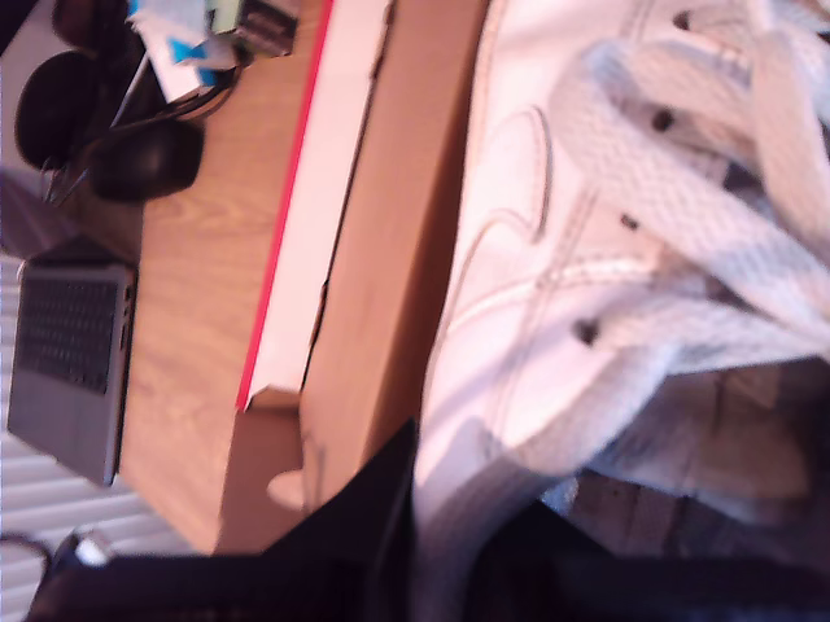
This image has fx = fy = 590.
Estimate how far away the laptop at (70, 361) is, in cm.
69.6
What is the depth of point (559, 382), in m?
0.074
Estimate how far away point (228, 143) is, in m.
0.530
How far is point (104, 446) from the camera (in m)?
0.624
